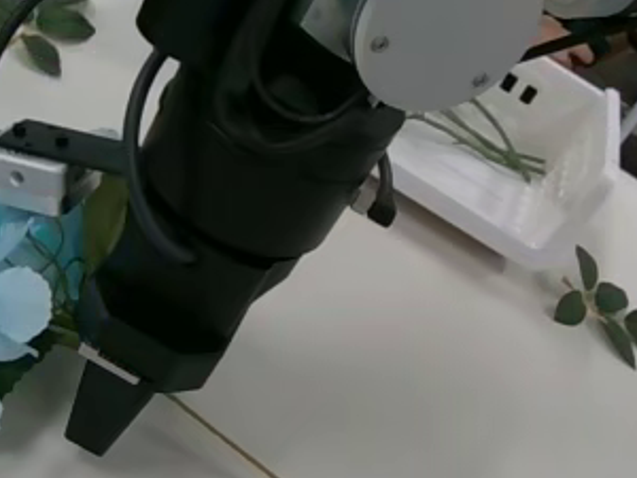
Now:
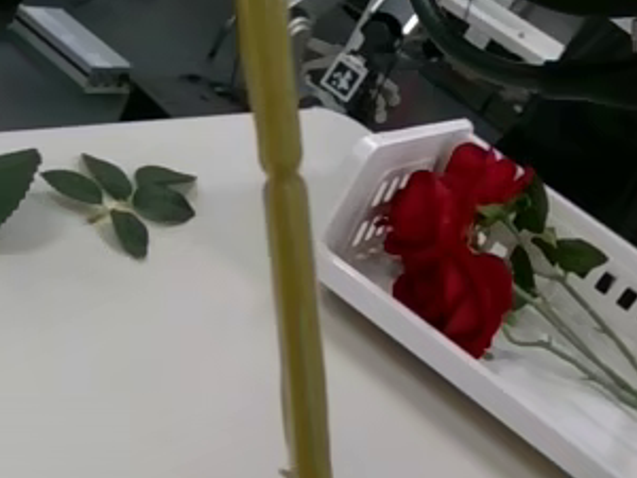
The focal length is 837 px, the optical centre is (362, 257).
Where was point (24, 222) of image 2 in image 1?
out of view
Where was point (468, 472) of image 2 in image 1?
[361, 225]
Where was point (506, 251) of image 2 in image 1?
hidden
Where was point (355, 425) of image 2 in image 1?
hidden
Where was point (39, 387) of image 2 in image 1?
hidden
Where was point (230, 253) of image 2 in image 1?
[134, 64]
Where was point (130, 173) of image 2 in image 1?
out of view
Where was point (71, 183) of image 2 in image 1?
out of view
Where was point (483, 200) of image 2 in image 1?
out of view
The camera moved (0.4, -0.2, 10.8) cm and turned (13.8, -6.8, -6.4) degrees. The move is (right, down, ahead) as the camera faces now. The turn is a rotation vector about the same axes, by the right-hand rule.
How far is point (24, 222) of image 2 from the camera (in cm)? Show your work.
Match in image 1: out of view, so can't triangulate
Estimated depth ≈ 52.6 cm
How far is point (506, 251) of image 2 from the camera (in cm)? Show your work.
Match in image 1: hidden, so can't triangulate
Estimated depth ≈ 73.5 cm
